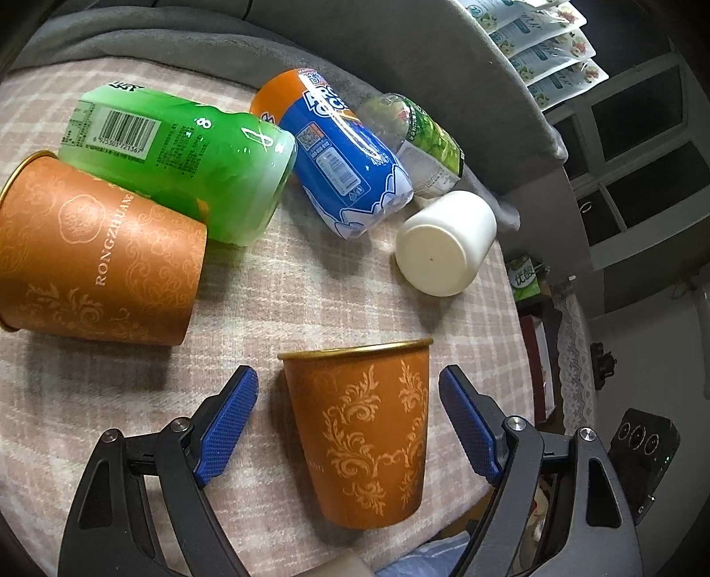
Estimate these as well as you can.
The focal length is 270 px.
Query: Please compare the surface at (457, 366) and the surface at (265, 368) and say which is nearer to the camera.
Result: The surface at (457, 366)
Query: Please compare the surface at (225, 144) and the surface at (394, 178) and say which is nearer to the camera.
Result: The surface at (225, 144)
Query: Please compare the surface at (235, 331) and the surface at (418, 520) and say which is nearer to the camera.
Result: The surface at (235, 331)
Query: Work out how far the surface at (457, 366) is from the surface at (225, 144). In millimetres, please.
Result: 135 millimetres
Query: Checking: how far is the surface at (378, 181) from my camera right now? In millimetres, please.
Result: 148 millimetres
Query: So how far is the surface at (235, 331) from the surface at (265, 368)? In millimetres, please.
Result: 24 millimetres
